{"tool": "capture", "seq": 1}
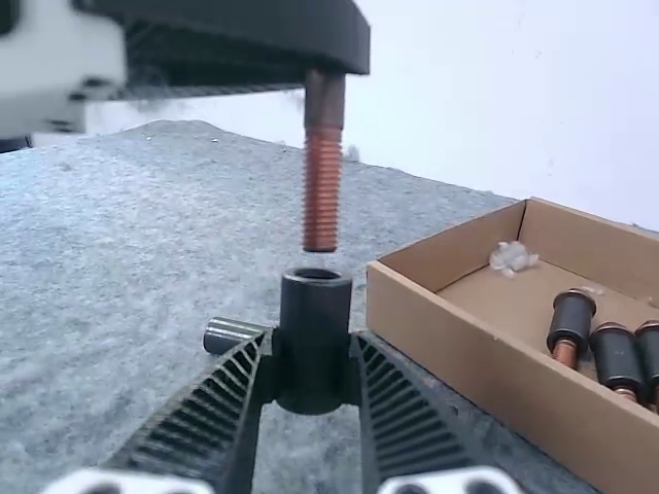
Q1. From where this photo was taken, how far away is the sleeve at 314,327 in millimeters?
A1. about 118 millimetres

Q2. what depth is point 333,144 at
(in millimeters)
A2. about 107 millimetres

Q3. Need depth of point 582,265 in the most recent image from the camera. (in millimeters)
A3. about 284 millimetres

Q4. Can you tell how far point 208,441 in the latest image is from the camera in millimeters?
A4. about 86 millimetres

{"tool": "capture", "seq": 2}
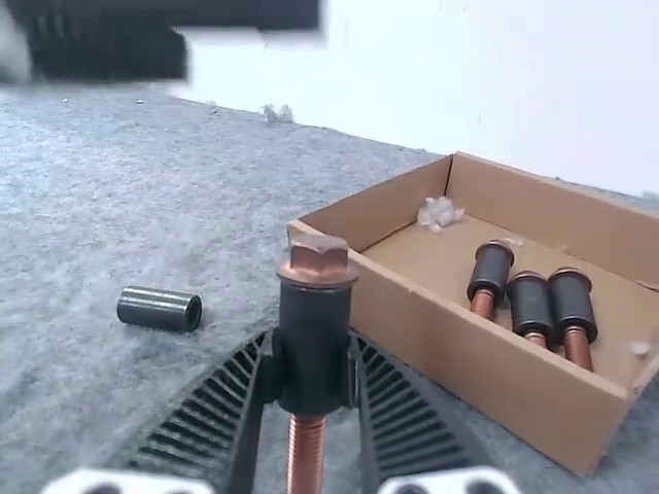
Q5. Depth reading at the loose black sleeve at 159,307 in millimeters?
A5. about 203 millimetres

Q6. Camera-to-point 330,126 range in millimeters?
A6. about 466 millimetres

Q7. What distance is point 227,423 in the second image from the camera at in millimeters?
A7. about 90 millimetres

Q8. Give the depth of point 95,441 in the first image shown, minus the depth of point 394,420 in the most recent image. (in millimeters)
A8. 88 millimetres

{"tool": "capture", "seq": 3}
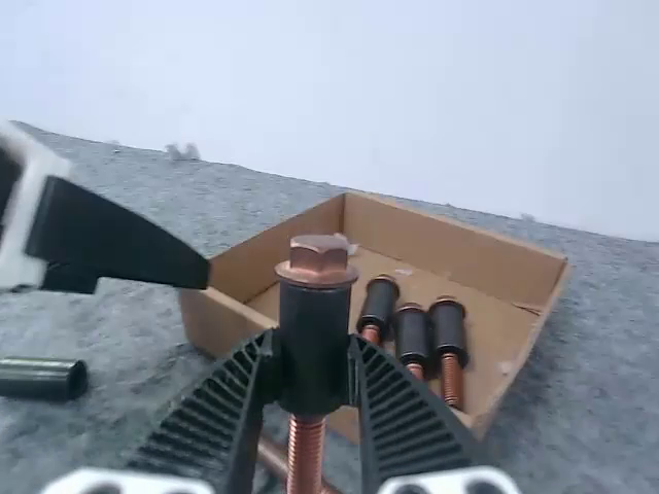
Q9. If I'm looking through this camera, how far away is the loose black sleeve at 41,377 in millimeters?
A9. about 196 millimetres

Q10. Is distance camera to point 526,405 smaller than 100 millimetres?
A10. no

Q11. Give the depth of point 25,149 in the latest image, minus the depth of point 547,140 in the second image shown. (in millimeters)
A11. -233 millimetres

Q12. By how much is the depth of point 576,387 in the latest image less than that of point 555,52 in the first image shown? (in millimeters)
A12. 134 millimetres

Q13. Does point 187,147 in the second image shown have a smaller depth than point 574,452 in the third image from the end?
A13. no

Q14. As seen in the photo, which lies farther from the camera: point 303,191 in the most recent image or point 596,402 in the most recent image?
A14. point 303,191 in the most recent image

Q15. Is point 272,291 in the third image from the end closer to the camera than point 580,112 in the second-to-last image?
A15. yes

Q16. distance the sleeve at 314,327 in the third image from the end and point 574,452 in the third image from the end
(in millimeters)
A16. about 115 millimetres

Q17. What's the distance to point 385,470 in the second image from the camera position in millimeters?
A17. about 80 millimetres

